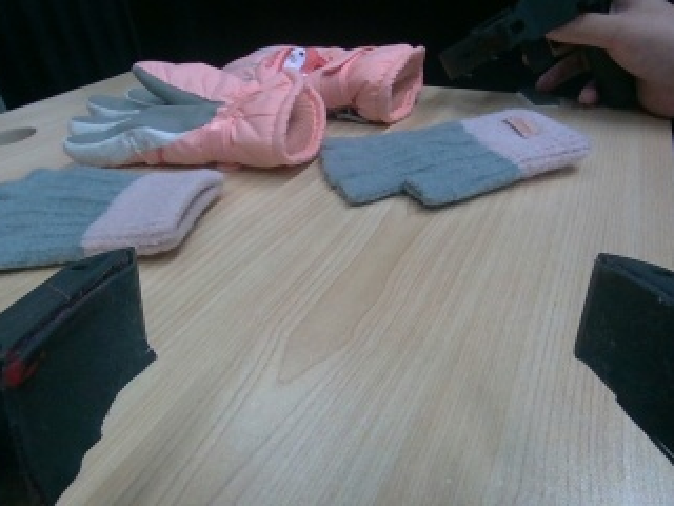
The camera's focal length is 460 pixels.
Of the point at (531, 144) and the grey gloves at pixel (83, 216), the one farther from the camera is the point at (531, 144).
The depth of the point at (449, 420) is 14.9 centimeters.
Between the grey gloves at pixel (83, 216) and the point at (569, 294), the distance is 25.3 centimeters.
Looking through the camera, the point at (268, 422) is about 15.1 centimeters away.
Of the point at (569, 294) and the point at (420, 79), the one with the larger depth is the point at (420, 79).
